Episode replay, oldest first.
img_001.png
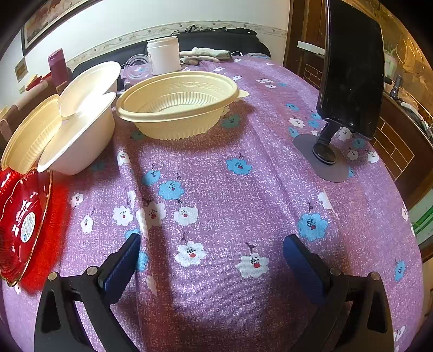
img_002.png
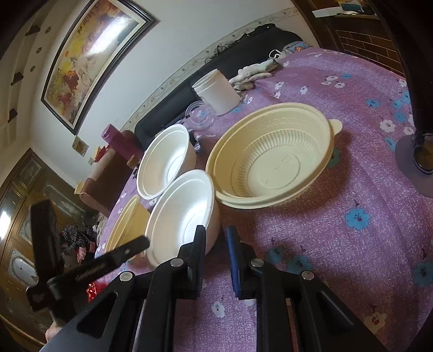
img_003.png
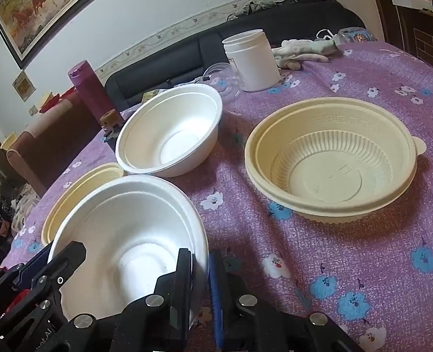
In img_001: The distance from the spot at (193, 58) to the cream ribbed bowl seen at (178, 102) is 30 cm.
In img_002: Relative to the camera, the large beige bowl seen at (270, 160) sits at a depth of 20 cm.
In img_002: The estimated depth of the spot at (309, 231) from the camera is 13 cm.
